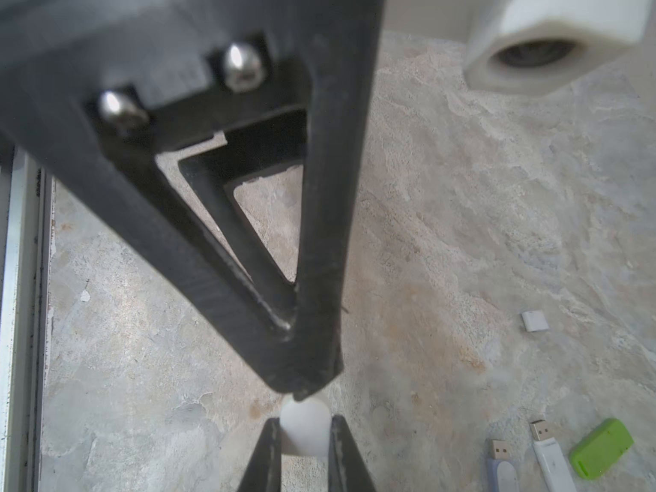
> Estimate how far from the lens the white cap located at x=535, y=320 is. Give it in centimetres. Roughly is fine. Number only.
27
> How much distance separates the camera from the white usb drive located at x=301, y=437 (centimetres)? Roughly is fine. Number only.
8
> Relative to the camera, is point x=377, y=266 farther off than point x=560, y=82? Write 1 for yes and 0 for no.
1
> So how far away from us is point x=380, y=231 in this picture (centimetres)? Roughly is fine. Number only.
28
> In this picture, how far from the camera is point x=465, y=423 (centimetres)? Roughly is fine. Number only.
23
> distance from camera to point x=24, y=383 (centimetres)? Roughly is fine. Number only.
17
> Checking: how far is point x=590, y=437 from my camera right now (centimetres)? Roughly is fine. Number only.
24
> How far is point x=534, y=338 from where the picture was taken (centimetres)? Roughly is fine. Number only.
27
